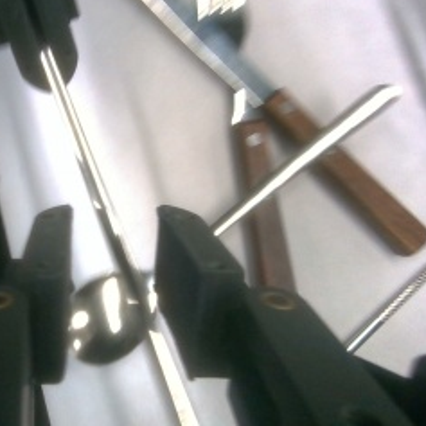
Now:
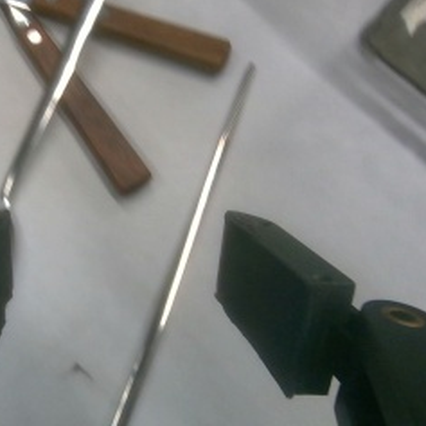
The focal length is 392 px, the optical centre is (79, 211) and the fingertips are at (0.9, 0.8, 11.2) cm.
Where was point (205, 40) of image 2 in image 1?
[411, 222]
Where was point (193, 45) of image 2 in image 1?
[398, 223]
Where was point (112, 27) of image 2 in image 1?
[331, 168]
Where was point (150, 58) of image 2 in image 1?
[346, 208]
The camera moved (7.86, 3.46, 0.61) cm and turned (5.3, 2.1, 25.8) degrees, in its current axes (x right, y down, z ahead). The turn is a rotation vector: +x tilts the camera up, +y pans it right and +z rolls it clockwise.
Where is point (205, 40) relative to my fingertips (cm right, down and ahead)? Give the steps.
Match in image 1: (411, 222)
Lens distortion: small
With the camera's turn undone = (411, 222) rotated by (-5.3, -2.1, -25.8) degrees = (365, 119)
Disparity in x = 365 − 205 = 160 px
Pixels from centre = 365 − 79 = 286 px
Depth = (focal length × move right − pixels from centre × move ahead) ÷ disparity = (392 × 7.86 − 286 × 0.61) ÷ 160 = (3081.12 − 174.46) ÷ 160 = 2906.66 ÷ 160 = 18.2 cm
Right of the camera = (x − centre x) × depth ÷ focal length = (205 − 79) × 18.2 ÷ 392 = 5.8 cm
Down from the camera = (y − centre y) × depth ÷ focal length = (40 − 211) × 18.2 ÷ 392 = -7.9 cm
From the fingertips = (right, down, depth) − fingertips = (5.8, -7.9, 18.2) − (0.9, 0.8, 11.2) = (4.9, -8.7, 7.0) cm
Would the fingertips close on that exact spot? no
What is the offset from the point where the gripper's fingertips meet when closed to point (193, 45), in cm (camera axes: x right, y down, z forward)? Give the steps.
Match in image 1: (398, 223)
Lens distortion: small
With the camera's turn undone = (398, 223) rotated by (-5.3, -2.1, -25.8) degrees = (355, 125)
Disparity in x = 355 − 193 = 162 px
Pixels from centre = 355 − 79 = 276 px
Depth = (focal length × move right − pixels from centre × move ahead) ÷ disparity = (392 × 7.86 − 276 × 0.61) ÷ 162 = (3081.12 − 168.36) ÷ 162 = 2912.76 ÷ 162 = 18.0 cm
Right of the camera = (x − centre x) × depth ÷ focal length = (193 − 79) × 18.0 ÷ 392 = 5.2 cm
Down from the camera = (y − centre y) × depth ÷ focal length = (45 − 211) × 18.0 ÷ 392 = -7.6 cm
From the fingertips = (right, down, depth) − fingertips = (5.2, -7.6, 18.0) − (0.9, 0.8, 11.2) = (4.3, -8.4, 6.8) cm
Would the fingertips close on that exact spot? no
